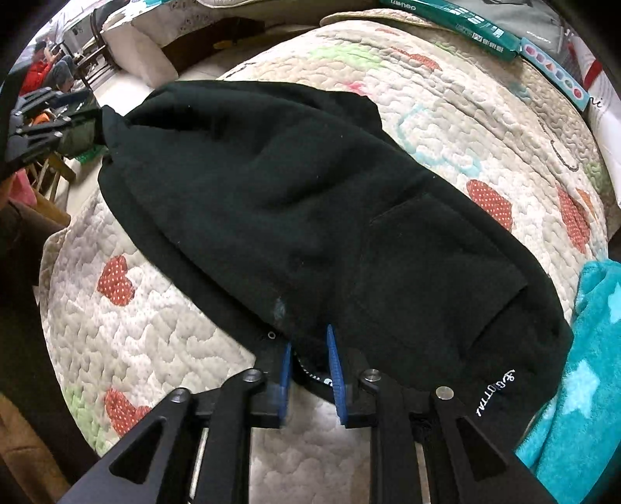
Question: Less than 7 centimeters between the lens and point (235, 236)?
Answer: No.

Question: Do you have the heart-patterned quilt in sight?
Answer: Yes.

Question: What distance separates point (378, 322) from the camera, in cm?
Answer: 12.9 centimeters.

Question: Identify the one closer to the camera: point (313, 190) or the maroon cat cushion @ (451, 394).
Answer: I can't see the maroon cat cushion here.

